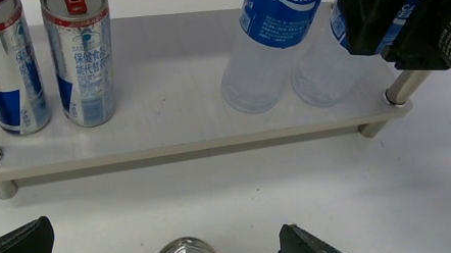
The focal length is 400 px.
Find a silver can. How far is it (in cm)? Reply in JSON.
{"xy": [73, 0], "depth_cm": 30.1}
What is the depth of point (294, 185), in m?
0.476
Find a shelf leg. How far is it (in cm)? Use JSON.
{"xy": [3, 191], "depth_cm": 41.5}
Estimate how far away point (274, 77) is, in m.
0.397
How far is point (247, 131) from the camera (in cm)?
42.6
